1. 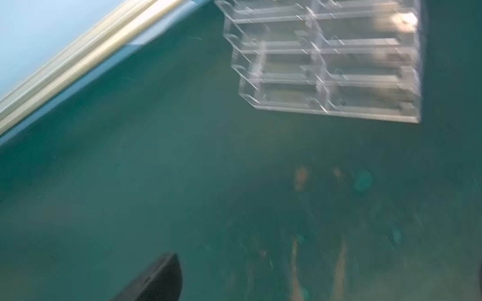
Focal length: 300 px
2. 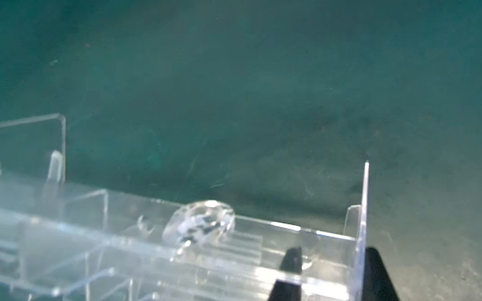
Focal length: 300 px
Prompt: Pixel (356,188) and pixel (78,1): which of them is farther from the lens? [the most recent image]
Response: pixel (78,1)

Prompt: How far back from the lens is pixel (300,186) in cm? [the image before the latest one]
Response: 32.9 cm

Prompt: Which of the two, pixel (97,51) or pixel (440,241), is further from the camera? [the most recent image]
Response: pixel (97,51)

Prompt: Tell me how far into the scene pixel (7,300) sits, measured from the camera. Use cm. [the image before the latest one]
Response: 58.7 cm

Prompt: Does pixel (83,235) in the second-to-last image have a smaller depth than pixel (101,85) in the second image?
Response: no

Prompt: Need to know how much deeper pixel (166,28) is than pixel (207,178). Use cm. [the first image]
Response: 9.4 cm

